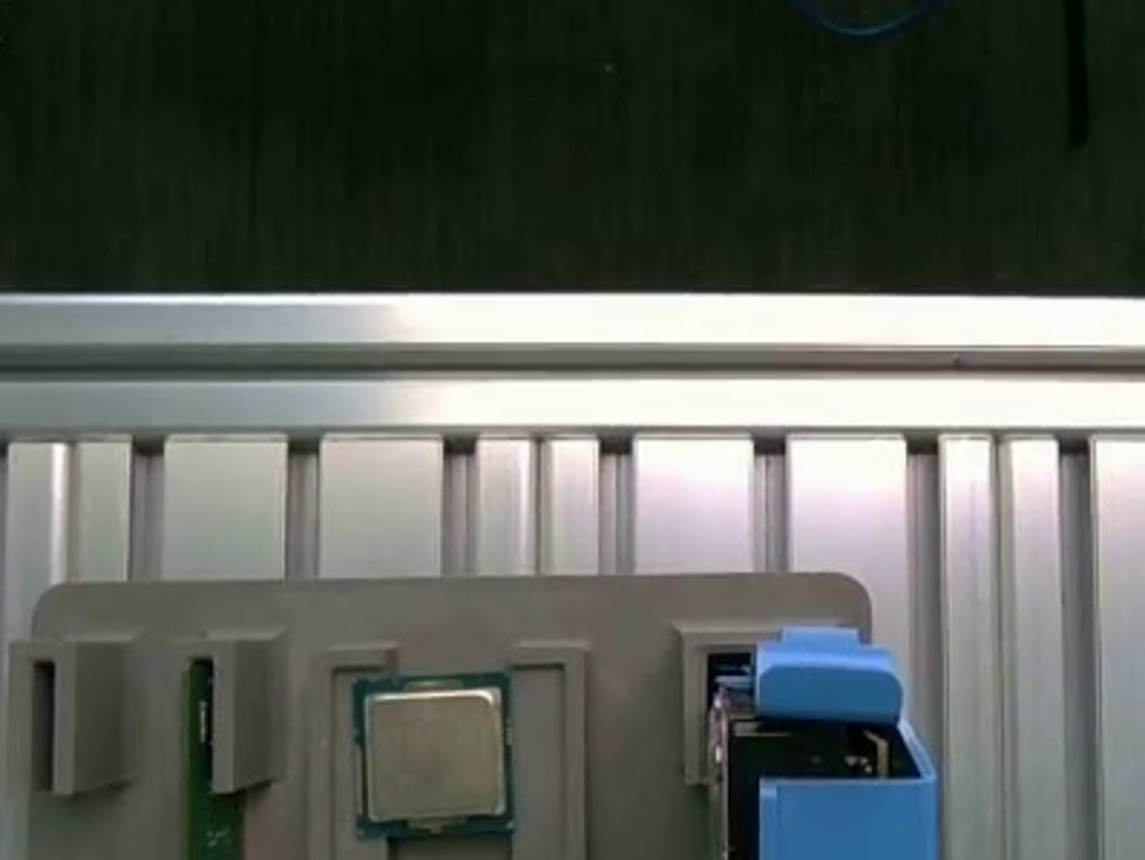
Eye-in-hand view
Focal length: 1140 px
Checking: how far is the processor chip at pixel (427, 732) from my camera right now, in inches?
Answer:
approximately 10.4 inches
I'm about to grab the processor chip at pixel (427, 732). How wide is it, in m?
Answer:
approximately 0.034 meters
